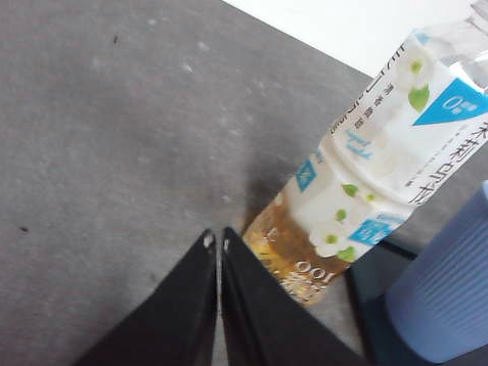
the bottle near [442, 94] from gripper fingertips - 14.1 centimeters.
